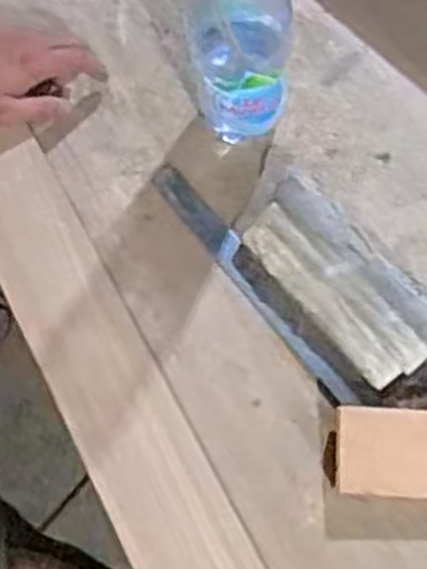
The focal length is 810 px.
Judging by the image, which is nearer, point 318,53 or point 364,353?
point 364,353

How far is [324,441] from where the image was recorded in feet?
2.16

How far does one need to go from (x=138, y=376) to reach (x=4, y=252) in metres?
0.15

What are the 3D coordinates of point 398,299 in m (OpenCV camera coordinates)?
(0.150, 0.011, 0.656)

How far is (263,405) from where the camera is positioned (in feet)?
2.21

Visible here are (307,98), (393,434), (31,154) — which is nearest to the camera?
(393,434)

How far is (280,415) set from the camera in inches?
26.35

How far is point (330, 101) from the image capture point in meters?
0.78

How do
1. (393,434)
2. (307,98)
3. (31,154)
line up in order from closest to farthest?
(393,434) < (31,154) < (307,98)

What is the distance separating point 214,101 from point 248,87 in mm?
45

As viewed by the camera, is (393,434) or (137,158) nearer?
(393,434)

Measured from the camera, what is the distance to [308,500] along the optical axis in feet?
2.12

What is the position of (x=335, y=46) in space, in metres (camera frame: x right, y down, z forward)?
(0.123, -0.238, 0.786)

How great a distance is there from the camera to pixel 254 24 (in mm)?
702

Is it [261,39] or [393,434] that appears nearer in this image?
[393,434]

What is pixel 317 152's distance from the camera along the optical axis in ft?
2.47

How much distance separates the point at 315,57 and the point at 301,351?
0.30 m

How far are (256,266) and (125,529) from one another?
0.23 m

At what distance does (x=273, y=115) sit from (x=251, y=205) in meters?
0.09

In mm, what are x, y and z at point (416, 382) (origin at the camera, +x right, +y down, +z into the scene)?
(162, 77, 660)

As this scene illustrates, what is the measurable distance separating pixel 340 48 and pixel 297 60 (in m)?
0.05

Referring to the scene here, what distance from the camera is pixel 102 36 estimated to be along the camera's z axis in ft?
2.66

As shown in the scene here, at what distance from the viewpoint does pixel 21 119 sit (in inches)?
28.43
